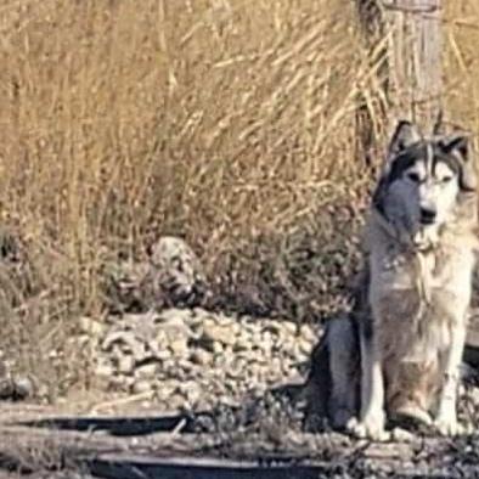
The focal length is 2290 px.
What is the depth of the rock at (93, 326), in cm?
994.5
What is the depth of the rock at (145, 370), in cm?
953.1
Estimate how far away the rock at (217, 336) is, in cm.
1000.8
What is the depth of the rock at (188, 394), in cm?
912.5
